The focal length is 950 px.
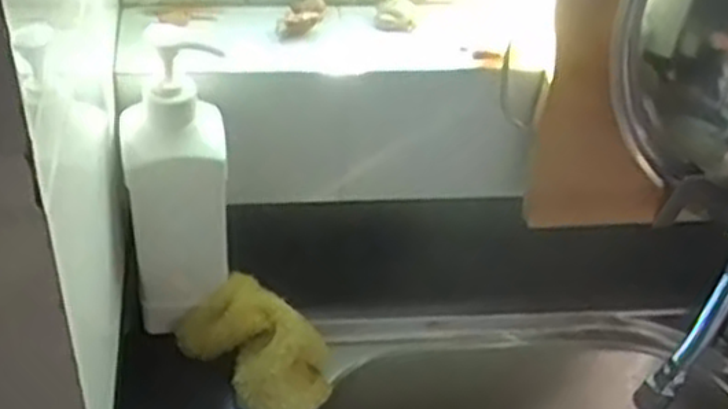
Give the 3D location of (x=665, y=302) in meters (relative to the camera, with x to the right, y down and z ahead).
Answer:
(0.281, 0.092, 0.898)

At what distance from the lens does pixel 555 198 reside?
848 millimetres

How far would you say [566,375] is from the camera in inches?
36.08

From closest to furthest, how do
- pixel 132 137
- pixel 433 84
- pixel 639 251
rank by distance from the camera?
1. pixel 132 137
2. pixel 433 84
3. pixel 639 251

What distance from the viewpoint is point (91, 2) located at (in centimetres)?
74.5

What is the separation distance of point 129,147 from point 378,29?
0.776 ft

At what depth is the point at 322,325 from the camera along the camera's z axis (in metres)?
0.850

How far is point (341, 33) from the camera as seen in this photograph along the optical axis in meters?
0.808

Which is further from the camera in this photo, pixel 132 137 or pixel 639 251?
pixel 639 251

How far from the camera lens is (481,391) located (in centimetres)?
93.1

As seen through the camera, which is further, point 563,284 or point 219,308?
point 563,284

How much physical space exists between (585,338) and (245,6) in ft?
1.420

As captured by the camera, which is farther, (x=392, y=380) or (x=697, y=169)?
(x=392, y=380)

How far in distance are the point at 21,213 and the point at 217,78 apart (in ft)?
1.101

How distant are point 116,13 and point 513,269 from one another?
16.57 inches

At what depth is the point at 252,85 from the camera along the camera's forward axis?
2.521 feet

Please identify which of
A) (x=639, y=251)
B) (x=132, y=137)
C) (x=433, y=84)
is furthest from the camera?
(x=639, y=251)

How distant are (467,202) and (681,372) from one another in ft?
0.841

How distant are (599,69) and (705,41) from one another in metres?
0.096

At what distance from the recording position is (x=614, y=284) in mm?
898

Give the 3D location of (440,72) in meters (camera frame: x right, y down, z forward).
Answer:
(0.062, -0.108, 0.776)

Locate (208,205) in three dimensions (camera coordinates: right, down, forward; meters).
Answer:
(-0.124, 0.001, 0.747)

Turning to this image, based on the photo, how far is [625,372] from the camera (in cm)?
90.9
